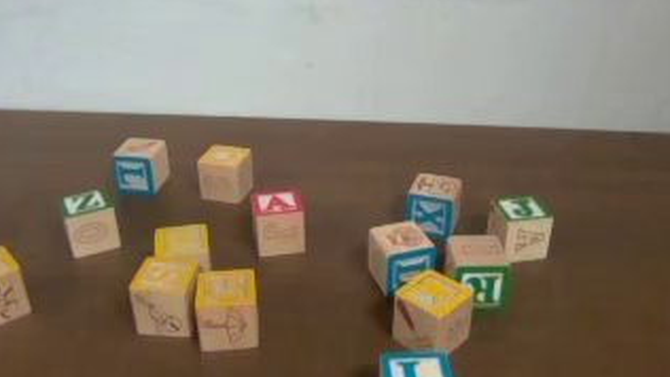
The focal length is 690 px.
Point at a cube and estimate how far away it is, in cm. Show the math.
Position in the image: (223, 301)
Edges: (224, 272), (229, 349)
Size in the image = √((229 - 224)² + (349 - 272)²) = 77 px
Actual size ≈ 4.0 cm
Distance from the camera = focal length × actual size / size in the image = 690 × 4.0 / 77 = 35.8 cm
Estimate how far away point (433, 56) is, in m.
0.597
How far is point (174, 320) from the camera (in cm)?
36.9
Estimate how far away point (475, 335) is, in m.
0.375
